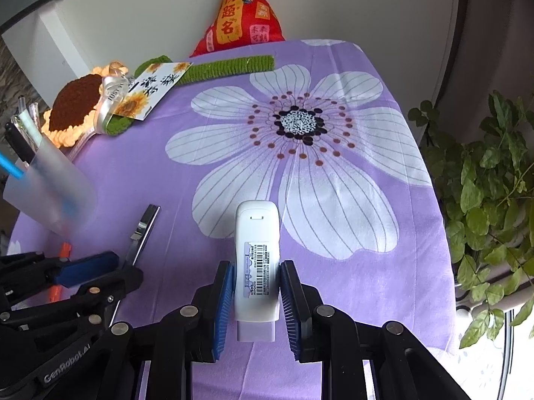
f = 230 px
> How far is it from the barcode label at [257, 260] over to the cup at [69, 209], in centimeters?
19.0 cm
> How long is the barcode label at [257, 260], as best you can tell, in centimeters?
2.7 cm
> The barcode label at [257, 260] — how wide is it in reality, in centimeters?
1.3 cm
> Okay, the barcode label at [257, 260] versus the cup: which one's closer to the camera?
The barcode label
